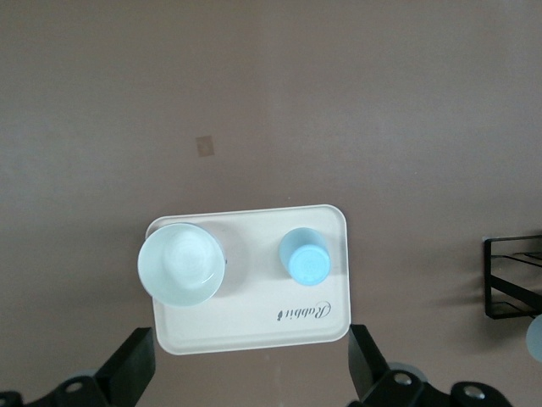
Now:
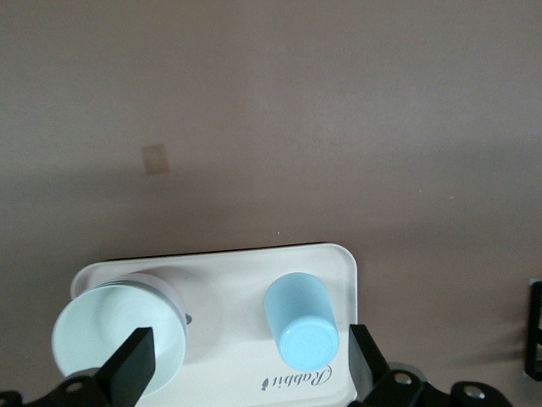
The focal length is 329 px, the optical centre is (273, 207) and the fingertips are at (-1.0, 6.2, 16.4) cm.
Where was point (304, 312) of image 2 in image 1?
[306, 243]
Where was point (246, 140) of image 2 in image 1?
[267, 133]
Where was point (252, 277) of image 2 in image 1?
[271, 230]
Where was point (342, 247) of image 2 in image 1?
[335, 207]
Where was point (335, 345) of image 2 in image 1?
[328, 265]
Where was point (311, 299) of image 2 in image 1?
[311, 238]
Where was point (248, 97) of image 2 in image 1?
[268, 103]
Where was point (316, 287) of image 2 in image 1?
[316, 234]
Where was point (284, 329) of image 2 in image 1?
[292, 254]
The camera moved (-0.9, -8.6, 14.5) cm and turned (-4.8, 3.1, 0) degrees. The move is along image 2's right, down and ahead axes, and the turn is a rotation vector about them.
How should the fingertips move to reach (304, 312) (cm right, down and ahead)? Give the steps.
Same point in image 1: (306, 243)
Lens distortion: small
With the camera's turn undone = (306, 243) rotated by (4.8, -3.1, 0) degrees = (288, 215)
Parallax in y = 215 - 312 = -97 px
Pixels from centre = 215 - 207 = 8 px
Depth = (focal length * move down - pixels from centre * move ahead) / parallax = (329 * (-8.6) - 8 * 14.5) / (-97) = (-2829.4 - 116) / (-97) = -2945.4 / (-97) = 30.4 cm
Right of the camera = (x - centre x) * depth / focal length = (304 - 273) * 30.4 / 329 = 2.9 cm
Down from the camera = (y - centre y) * depth / focal length = (312 - 207) * 30.4 / 329 = 9.7 cm
From the fingertips = (right, down, depth) - fingertips = (2.9, 9.7, 30.4) - (-1.0, 6.2, 16.4) = (3.9, 3.5, 14.0) cm
Between the fingers? no
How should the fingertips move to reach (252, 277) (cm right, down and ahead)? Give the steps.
Same point in image 1: (271, 230)
Lens distortion: small
With the camera's turn undone = (271, 230) rotated by (4.8, -3.1, 0) degrees = (253, 202)
Parallax in y = 202 - 277 = -75 px
Pixels from centre = 202 - 207 = -5 px
Depth = (focal length * move down - pixels from centre * move ahead) / parallax = (329 * (-8.6) - (-5) * 14.5) / (-75) = (-2829.4 - (-72.5)) / (-75) = -2756.9 / (-75) = 36.8 cm
Right of the camera = (x - centre x) * depth / focal length = (252 - 273) * 36.8 / 329 = -2.3 cm
Down from the camera = (y - centre y) * depth / focal length = (277 - 207) * 36.8 / 329 = 7.8 cm
From the fingertips = (right, down, depth) - fingertips = (-2.3, 7.8, 36.8) - (-1.0, 6.2, 16.4) = (-1.3, 1.6, 20.4) cm
Between the fingers? no
